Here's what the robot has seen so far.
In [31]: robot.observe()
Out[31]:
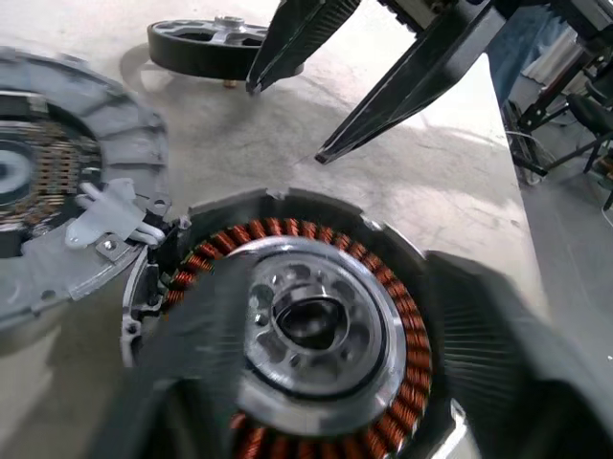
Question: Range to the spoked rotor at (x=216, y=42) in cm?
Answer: 17.6 centimeters

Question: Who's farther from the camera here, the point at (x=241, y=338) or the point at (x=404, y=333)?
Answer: the point at (x=404, y=333)

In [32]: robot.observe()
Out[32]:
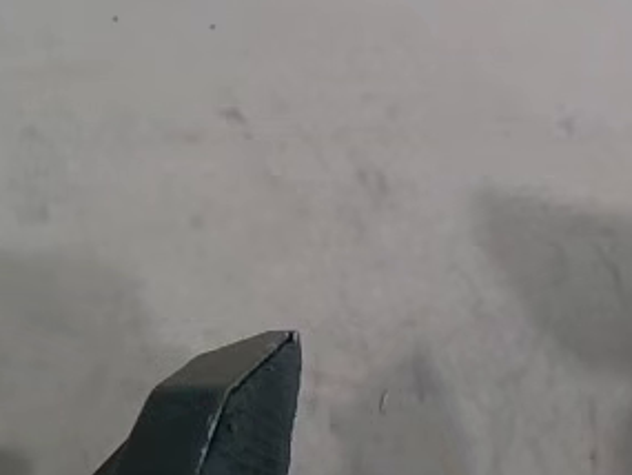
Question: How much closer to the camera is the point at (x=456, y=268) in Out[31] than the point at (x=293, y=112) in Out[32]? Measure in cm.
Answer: 12.7 centimeters

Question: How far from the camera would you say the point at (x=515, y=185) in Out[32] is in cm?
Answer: 21.7 centimeters

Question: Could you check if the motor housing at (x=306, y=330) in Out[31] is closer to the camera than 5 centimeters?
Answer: nope

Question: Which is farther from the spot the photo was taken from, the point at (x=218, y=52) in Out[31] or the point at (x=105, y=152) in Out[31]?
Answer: the point at (x=218, y=52) in Out[31]

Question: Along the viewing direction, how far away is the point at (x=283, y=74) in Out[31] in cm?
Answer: 17.6 centimeters

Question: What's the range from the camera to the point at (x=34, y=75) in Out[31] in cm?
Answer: 11.5 centimeters

